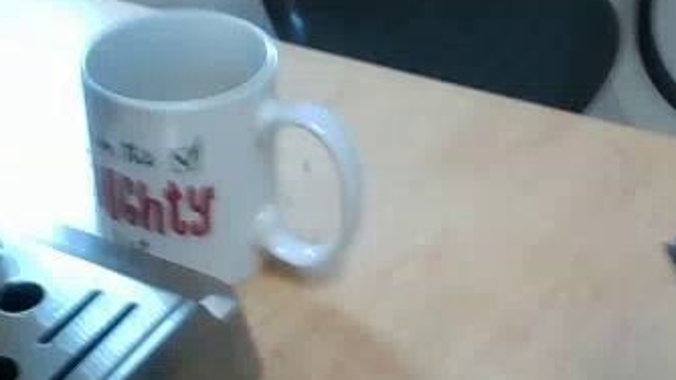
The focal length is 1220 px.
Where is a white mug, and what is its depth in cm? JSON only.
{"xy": [187, 114], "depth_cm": 46.7}
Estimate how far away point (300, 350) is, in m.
0.501
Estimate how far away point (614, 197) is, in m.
0.577
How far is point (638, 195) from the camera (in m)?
0.578
